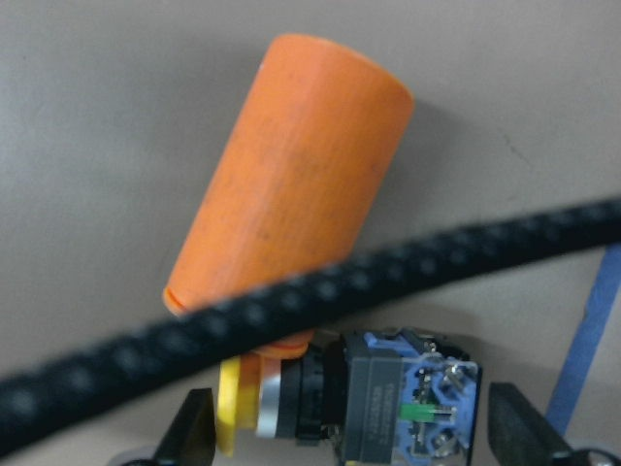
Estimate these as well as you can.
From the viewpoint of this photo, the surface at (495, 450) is 14.1 cm away.
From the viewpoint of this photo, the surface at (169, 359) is 14.8 cm away.
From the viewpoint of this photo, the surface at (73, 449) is 16.4 cm away.
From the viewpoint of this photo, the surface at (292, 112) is 11.9 cm away.
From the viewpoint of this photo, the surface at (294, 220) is 11.8 cm away.
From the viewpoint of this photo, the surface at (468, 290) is 16.5 cm away.
